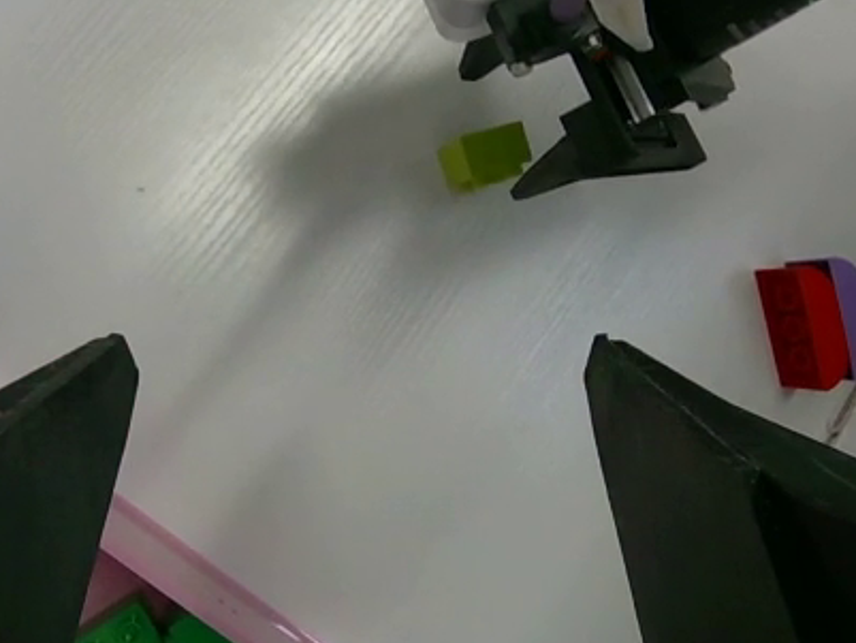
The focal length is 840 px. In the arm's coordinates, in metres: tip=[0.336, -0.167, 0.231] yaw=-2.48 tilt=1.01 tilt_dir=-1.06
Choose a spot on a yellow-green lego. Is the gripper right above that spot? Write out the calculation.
Yellow-green lego: at (483, 157)
Spot straight below the gripper: (258, 357)
Error right in the picture ~ 0.095 m
Error up in the picture ~ 0.087 m
Picture right, in the arm's axes = (cos(yaw), sin(yaw)) = (cos(-2.48), sin(-2.48)) = (-0.789, -0.614)
Picture up, in the arm's axes = (-sin(yaw), cos(yaw)) = (0.614, -0.789)
Move = error right * picture right + error up * picture up = 0.095 * (-0.789, -0.614) + 0.087 * (0.614, -0.789) = (-0.022, -0.127) m
Target = tip + move = (0.336, -0.167) + (-0.022, -0.127) = (0.314, -0.294) m
Distance to move = sqrt((-0.022)**2 + (-0.127)**2) = 0.129 m
Lined up (within 0.02 m)? 0.129 >= 0.02, so no
